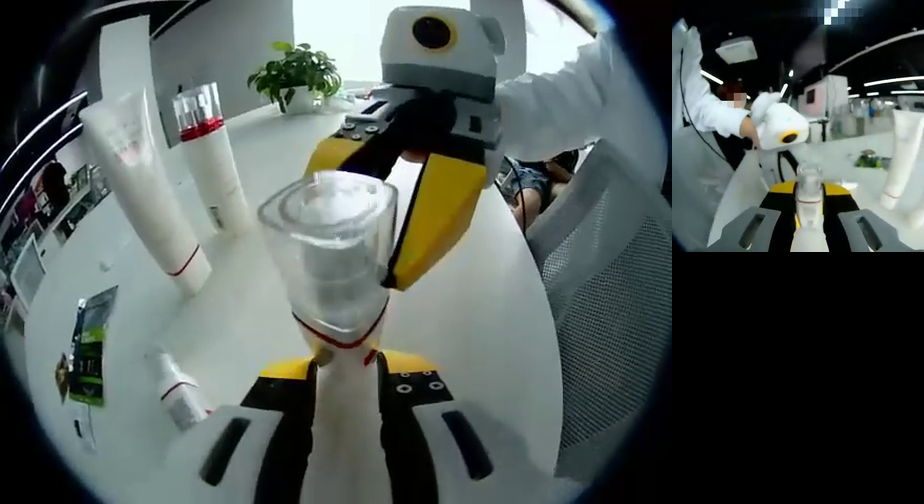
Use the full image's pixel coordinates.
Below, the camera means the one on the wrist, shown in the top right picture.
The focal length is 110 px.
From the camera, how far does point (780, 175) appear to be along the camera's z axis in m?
0.16

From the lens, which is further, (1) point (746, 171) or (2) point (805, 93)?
(2) point (805, 93)

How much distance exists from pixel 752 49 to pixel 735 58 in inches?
23.52

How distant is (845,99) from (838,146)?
352.7cm

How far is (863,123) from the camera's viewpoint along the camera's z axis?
260.9 cm

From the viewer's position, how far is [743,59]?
2.42 m

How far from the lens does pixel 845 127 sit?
325.9 cm

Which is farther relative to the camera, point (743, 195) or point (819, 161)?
point (819, 161)

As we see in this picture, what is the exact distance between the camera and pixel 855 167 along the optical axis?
1.013ft

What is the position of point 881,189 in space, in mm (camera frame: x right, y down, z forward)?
(196, 152, 177)

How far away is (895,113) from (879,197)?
0.18 m

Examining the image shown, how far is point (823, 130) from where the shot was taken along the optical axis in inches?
33.78

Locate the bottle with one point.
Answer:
[808,202]

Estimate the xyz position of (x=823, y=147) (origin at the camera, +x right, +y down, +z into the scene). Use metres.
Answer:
(0.127, 0.107, 0.542)

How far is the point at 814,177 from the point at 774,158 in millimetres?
80

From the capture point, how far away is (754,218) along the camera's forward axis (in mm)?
44

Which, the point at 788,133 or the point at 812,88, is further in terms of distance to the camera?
the point at 812,88

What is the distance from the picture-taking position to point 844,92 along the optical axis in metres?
3.62
